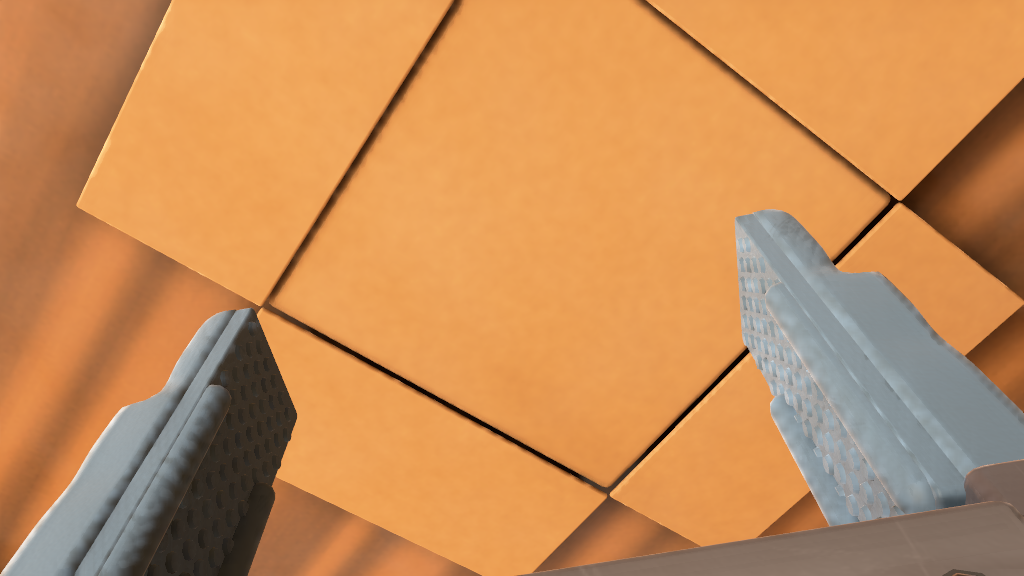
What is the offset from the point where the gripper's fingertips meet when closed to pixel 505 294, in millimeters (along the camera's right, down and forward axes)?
(0, -5, 86)

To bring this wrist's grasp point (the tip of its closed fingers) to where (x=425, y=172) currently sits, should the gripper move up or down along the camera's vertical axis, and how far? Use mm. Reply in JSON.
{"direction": "up", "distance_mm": 41}

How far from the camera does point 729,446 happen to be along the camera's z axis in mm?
267

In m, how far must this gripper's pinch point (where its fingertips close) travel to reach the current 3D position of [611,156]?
0.085

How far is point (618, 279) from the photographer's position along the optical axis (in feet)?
0.779

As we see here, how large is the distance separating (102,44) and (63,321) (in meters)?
0.096

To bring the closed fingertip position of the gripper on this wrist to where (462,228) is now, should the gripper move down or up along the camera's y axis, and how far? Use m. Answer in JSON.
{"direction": "up", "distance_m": 0.025}

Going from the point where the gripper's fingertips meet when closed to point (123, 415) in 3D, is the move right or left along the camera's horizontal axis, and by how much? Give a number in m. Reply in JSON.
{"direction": "left", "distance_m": 0.060}

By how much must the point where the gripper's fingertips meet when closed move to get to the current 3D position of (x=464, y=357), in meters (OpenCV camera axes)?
(-0.014, 0.016, 0.097)

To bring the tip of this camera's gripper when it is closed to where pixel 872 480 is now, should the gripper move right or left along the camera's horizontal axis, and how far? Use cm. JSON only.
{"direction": "right", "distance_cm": 4.7}

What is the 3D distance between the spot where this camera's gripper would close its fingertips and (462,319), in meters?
0.091

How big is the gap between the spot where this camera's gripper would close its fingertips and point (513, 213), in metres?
0.079

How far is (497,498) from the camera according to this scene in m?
0.276

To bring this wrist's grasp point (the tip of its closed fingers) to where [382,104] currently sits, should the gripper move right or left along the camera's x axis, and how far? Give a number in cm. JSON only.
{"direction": "left", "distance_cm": 3.4}

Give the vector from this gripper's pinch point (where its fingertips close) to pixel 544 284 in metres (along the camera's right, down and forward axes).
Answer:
(0.012, -0.008, 0.084)

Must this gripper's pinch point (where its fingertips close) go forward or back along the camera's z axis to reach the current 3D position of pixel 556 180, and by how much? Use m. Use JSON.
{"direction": "forward", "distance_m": 0.069}

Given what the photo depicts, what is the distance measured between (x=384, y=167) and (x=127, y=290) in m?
0.100

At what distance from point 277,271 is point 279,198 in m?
0.024

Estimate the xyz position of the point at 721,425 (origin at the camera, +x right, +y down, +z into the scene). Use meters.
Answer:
(0.073, 0.048, 0.262)

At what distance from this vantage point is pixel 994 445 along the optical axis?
80mm
